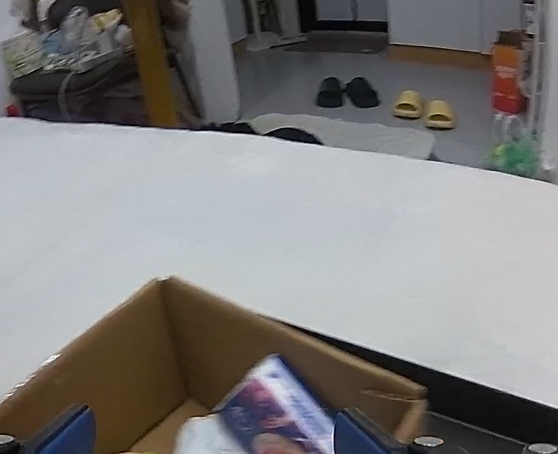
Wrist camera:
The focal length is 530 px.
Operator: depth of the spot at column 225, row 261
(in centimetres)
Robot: It's roughly 48 cm from the lens.
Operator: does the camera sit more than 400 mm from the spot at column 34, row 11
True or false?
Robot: true
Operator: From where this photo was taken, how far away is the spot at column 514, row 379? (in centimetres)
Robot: It's roughly 33 cm from the lens.
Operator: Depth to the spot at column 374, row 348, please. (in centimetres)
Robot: That's 38 cm.
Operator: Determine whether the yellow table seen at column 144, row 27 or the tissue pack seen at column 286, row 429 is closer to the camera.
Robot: Going with the tissue pack.
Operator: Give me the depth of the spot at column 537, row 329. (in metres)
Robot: Estimated at 0.37 m.
